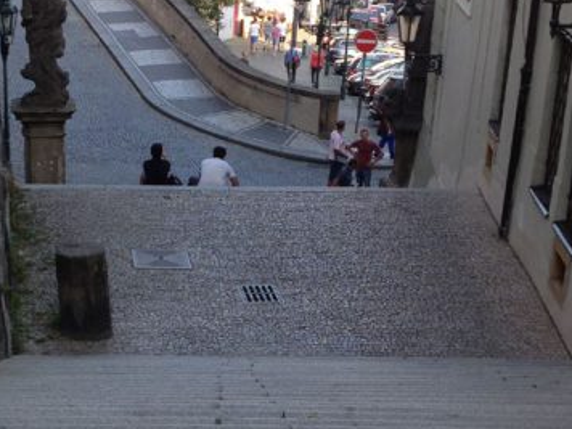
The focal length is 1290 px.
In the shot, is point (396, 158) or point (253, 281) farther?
point (396, 158)

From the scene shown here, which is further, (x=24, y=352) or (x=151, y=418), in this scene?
(x=24, y=352)

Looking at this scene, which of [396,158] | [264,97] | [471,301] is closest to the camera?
[471,301]

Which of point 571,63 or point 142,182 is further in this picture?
point 142,182

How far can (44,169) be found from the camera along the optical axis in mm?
17424

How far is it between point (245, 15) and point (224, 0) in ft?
62.0

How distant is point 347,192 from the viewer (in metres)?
15.5

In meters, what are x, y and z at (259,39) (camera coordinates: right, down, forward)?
(-1.05, -6.86, 50.62)

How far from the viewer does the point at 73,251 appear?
10530mm

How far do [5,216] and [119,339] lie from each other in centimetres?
260

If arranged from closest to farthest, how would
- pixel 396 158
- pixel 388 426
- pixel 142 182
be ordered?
pixel 388 426 < pixel 142 182 < pixel 396 158

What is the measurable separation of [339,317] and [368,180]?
8.26 m

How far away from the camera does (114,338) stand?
10560mm

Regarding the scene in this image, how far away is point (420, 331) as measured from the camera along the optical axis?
436 inches

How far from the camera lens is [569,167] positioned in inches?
458

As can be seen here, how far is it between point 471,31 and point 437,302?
600cm

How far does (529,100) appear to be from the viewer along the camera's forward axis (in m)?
13.3

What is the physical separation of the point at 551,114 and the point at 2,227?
17.4 feet

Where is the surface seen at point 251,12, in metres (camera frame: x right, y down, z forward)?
(-1.48, -8.64, 55.17)

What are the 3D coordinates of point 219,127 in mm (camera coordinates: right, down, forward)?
(-1247, -1622, 24051)

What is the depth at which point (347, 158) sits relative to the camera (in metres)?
19.1

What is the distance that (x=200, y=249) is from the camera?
42.4 ft

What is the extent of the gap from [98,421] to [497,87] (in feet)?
35.1
